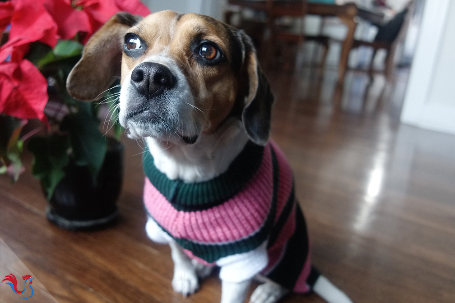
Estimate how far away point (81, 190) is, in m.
0.50
